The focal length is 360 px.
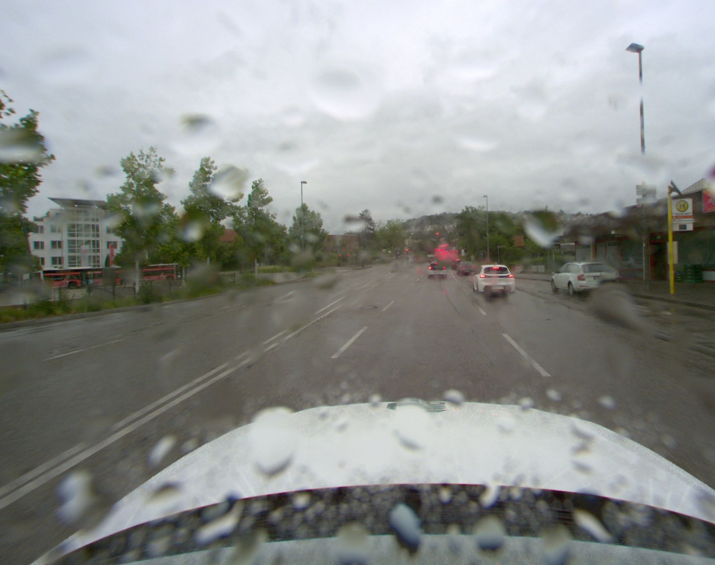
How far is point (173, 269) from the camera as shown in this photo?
202 ft

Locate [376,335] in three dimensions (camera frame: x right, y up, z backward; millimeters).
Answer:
(462, -1115, -7822)

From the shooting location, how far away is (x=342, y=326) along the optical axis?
906cm

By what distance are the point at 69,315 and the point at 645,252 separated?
25.8 m

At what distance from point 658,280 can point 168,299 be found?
23365mm

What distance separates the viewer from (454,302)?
13.3 meters

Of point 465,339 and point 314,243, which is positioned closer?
point 465,339

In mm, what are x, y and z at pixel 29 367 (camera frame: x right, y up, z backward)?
(-4927, -1266, -6422)

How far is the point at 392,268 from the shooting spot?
157ft

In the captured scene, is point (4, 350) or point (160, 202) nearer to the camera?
point (4, 350)

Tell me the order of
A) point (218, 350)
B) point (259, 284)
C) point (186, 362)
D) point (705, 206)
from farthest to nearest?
point (259, 284) > point (705, 206) > point (218, 350) > point (186, 362)

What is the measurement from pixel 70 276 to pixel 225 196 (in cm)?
5173

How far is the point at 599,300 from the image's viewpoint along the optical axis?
12.3 meters

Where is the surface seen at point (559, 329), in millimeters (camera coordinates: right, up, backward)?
(4557, -1061, -7516)

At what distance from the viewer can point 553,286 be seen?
16.7 metres

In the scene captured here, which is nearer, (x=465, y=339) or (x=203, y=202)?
(x=465, y=339)

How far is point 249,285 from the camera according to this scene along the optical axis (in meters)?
23.7

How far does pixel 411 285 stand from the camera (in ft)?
72.9

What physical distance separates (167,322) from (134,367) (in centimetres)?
469

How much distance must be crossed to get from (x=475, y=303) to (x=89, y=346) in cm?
1051

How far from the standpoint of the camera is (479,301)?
1356cm

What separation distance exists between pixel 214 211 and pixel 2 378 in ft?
56.2

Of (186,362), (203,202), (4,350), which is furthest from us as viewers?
(203,202)
